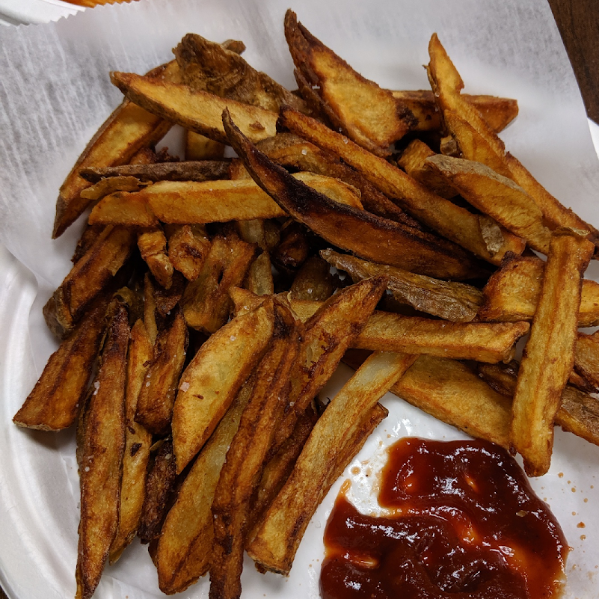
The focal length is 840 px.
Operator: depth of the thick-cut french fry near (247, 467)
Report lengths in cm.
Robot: 25.4
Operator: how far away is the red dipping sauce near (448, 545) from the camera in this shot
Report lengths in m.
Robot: 0.304
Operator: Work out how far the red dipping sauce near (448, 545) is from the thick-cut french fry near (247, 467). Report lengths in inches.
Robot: 3.6
